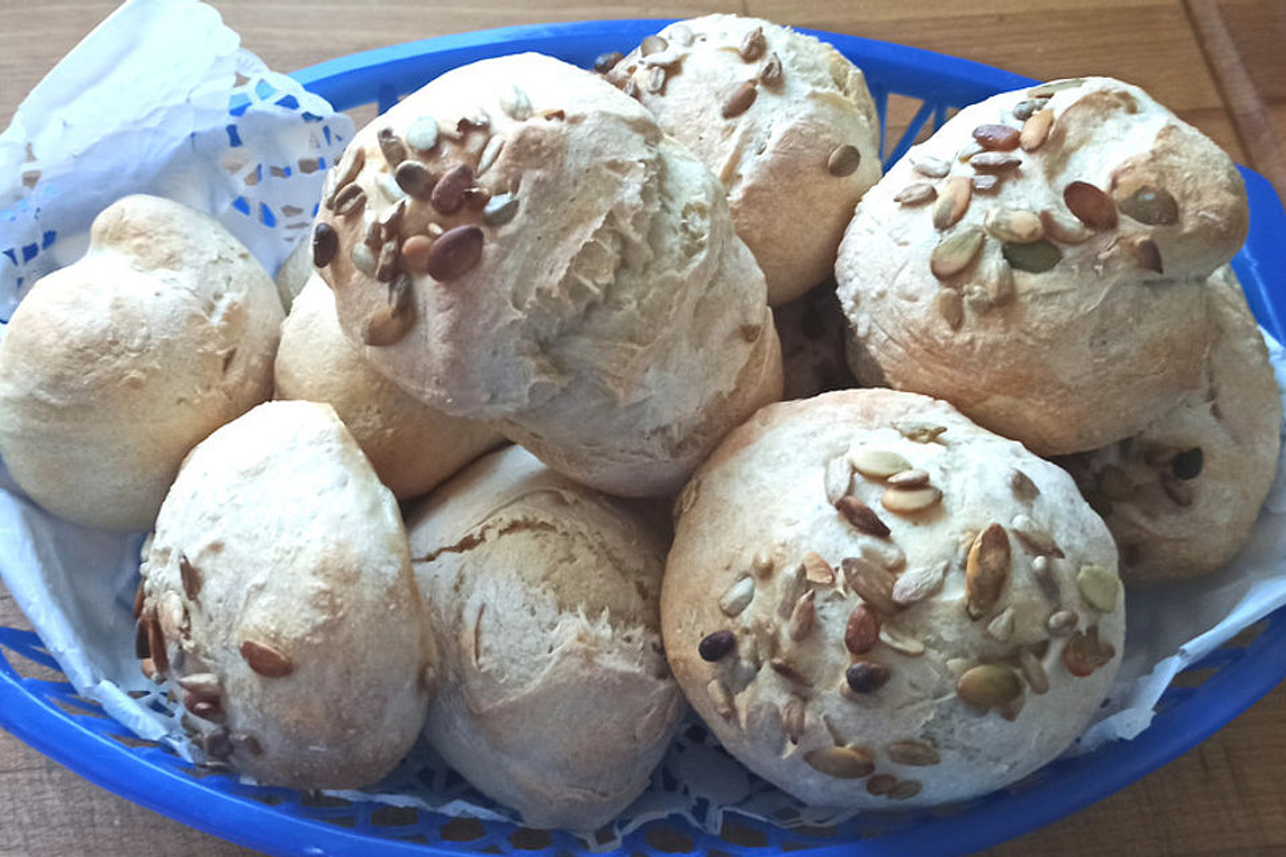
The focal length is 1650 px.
Q1. What's nearer the camera in this picture, the bread roll located at (551, 271) or the surface at (734, 39)?
A1. the bread roll located at (551, 271)

Q2. Say the depth of the seeded bread roll located at (890, 603).
A2. 30.1 centimetres

Q3. How far apart are the seeded bread roll located at (890, 603) and the bread roll located at (551, 271) in real space, point to point?
A3. 8.6 centimetres

Q4. Quick one: depth of the surface at (602, 230)?
A4. 29.8 centimetres

